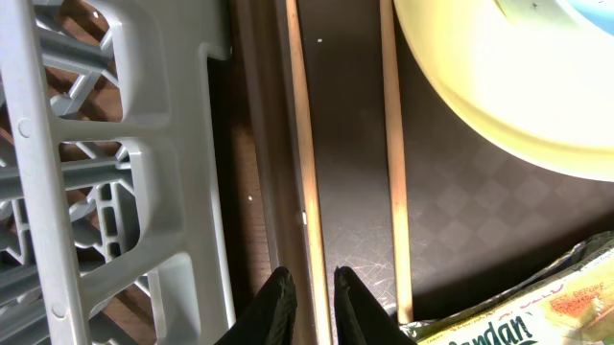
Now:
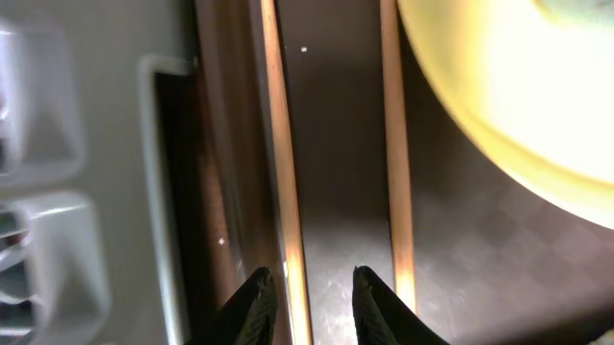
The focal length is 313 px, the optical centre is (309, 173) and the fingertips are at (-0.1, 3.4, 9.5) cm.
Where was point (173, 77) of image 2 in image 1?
[216, 61]
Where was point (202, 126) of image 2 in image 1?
[237, 103]
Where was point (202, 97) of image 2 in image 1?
[240, 79]
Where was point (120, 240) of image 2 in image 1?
[192, 178]
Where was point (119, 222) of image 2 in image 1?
[191, 165]
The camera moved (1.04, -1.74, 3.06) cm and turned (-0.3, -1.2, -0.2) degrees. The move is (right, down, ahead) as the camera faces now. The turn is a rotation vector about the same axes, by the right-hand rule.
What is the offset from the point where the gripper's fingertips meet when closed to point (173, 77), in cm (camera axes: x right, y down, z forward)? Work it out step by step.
Match in image 1: (216, 61)
Lens distortion: small
Without the rotation = (216, 61) rotated by (0.3, 1.2, 0.2) degrees = (223, 60)
Parallax in x = 223 - 173 = 50 px
Pixels from centre = 223 - 309 = -86 px
Depth = (focal length * move right - pixels from centre * move ahead) / parallax = (313 * 1.04 - (-86) * 3.06) / 50 = (325.52 - (-263.16)) / 50 = 588.68 / 50 = 11.8 cm
Right of the camera = (x - centre x) * depth / focal length = (173 - 309) * 11.8 / 313 = -5.1 cm
Down from the camera = (y - centre y) * depth / focal length = (77 - 173) * 11.8 / 313 = -3.6 cm
Offset = (right, down, depth) - fingertips = (-5.1, -3.6, 11.8) - (-0.1, 3.4, 9.5) = (-5.0, -7.0, 2.3) cm
Between the fingers? no
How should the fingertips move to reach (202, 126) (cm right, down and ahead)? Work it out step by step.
Match in image 1: (237, 103)
Lens distortion: small
Without the rotation = (237, 103) rotated by (0.3, 1.2, 0.2) degrees = (244, 101)
Parallax in x = 244 - 202 = 42 px
Pixels from centre = 244 - 309 = -65 px
Depth = (focal length * move right - pixels from centre * move ahead) / parallax = (313 * 1.04 - (-65) * 3.06) / 42 = (325.52 - (-198.9)) / 42 = 524.42 / 42 = 12.5 cm
Right of the camera = (x - centre x) * depth / focal length = (202 - 309) * 12.5 / 313 = -4.3 cm
Down from the camera = (y - centre y) * depth / focal length = (126 - 173) * 12.5 / 313 = -1.9 cm
Offset = (right, down, depth) - fingertips = (-4.3, -1.9, 12.5) - (-0.1, 3.4, 9.5) = (-4.2, -5.3, 3.0) cm
Between the fingers? no
